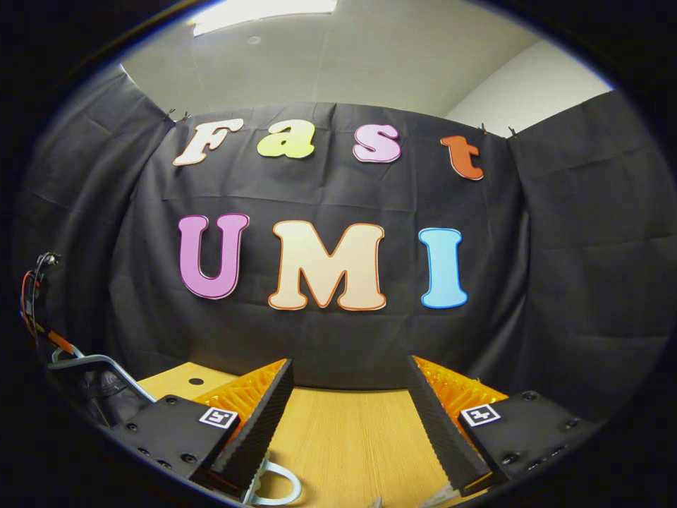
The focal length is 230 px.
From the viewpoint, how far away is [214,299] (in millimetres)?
637

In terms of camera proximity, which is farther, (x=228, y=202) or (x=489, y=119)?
(x=489, y=119)

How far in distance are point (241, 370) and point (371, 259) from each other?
612 millimetres

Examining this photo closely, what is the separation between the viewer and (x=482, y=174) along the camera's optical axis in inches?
31.67

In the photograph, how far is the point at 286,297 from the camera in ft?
2.155

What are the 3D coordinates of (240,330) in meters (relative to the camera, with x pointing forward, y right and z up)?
(0.632, -0.315, -0.271)

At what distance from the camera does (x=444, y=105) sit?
1.686 metres

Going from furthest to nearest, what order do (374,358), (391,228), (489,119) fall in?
(489,119)
(391,228)
(374,358)

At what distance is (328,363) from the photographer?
641 millimetres

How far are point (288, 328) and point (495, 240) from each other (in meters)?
0.845

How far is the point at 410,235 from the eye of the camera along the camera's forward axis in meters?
0.736

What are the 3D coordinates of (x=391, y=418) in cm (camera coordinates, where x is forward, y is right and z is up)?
(46.9, 14.3, -52.7)

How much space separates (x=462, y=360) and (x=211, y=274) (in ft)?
3.138

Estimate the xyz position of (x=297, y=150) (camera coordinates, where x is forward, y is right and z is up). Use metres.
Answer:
(0.774, -0.162, 0.447)

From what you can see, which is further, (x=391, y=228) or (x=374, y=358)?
(x=391, y=228)

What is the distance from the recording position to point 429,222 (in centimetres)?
75.1

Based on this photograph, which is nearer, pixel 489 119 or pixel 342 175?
pixel 342 175

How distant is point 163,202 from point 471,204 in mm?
1229

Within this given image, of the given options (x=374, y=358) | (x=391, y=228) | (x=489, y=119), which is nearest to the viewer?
(x=374, y=358)

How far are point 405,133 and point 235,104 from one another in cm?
211.2

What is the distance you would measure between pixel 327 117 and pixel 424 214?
63.2cm

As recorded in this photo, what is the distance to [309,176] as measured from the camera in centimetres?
75.3

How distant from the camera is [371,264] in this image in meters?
0.702
